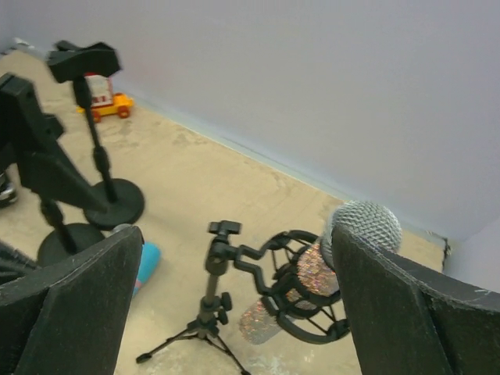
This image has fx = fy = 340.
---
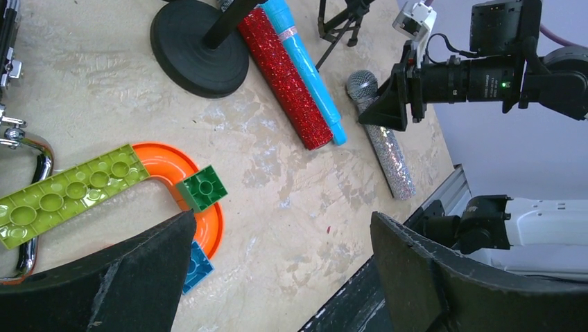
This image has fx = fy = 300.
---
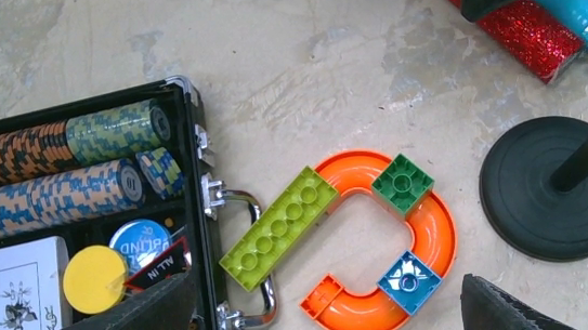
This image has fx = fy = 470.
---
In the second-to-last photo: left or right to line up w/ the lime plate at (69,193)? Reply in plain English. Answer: From what I can see, left.
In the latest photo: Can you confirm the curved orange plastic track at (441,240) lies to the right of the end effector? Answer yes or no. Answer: yes
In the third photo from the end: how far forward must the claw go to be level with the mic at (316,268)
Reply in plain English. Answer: 0.047 m from the fingertips.
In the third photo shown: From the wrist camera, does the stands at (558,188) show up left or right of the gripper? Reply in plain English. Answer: My answer: right.
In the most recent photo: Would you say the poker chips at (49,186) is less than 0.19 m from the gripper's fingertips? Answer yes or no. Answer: no
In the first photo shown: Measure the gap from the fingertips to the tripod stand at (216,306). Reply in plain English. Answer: The gap is 0.253 m.
